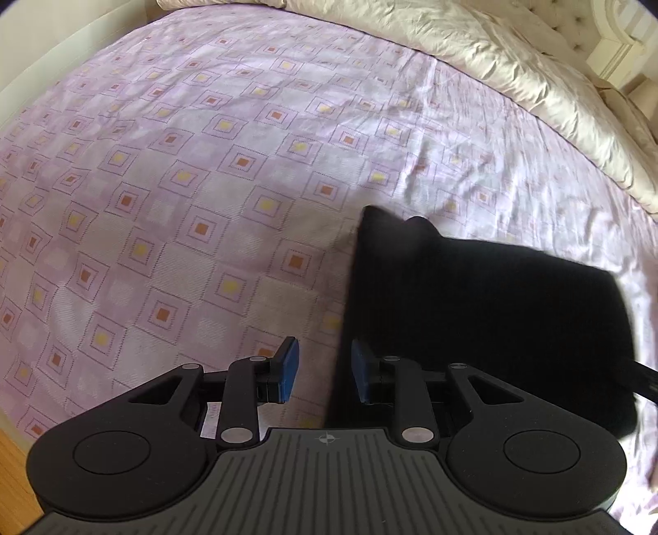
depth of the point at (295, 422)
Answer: 7.9in
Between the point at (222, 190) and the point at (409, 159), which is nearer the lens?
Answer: The point at (222, 190)
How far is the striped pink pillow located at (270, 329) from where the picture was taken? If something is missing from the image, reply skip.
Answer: skip
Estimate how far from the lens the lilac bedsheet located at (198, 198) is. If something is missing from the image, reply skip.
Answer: 10.0in
